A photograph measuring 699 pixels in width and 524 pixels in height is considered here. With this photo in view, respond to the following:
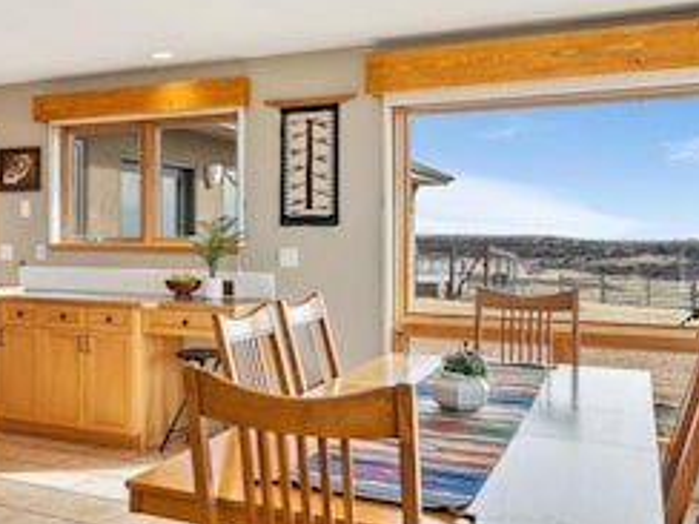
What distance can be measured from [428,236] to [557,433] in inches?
105

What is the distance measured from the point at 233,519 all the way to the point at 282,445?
28cm

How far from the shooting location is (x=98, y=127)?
5.69 metres

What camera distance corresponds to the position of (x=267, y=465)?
155 centimetres

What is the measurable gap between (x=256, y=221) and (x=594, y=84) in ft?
6.33

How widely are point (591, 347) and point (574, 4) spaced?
1651mm

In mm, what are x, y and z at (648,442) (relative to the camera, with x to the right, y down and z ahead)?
(725, 456, 2426)

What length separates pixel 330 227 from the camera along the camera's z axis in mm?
5090

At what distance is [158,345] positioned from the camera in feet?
16.9

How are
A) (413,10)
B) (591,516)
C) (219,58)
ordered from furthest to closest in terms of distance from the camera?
1. (219,58)
2. (413,10)
3. (591,516)

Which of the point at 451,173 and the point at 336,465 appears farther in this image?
the point at 451,173

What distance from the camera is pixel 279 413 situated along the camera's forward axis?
4.81 ft

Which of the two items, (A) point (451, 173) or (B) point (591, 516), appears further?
(A) point (451, 173)

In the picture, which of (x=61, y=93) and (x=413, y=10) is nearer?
(x=413, y=10)

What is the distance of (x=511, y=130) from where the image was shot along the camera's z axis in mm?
4931

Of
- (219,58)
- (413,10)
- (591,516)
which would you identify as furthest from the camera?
(219,58)

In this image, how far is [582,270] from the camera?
15.9 ft

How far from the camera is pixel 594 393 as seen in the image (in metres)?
3.06

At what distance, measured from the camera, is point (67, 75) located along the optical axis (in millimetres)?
5586

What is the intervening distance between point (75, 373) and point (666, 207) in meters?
3.27

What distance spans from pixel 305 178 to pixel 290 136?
0.27m

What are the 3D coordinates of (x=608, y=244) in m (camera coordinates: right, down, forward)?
(1.25, -0.09, 4.81)

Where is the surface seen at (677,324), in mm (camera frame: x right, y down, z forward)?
(1521, 305, 4668)
